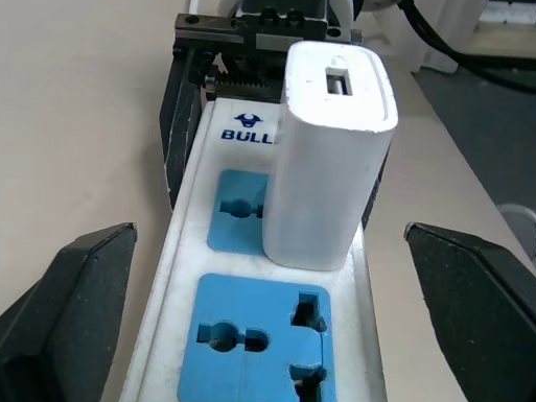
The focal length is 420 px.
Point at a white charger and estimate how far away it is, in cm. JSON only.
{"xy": [339, 121], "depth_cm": 8.1}
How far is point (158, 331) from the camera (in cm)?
9.4
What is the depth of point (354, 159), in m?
0.084
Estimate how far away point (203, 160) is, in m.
0.135
